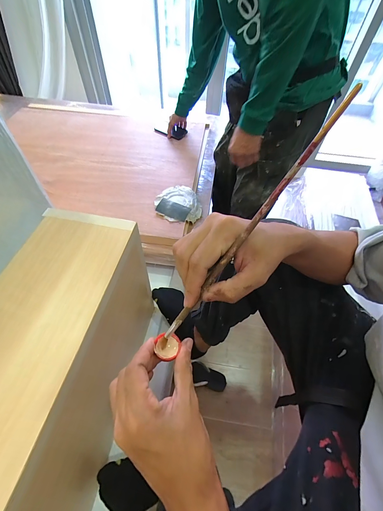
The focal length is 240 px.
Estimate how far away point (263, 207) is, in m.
0.218
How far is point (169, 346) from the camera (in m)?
0.268
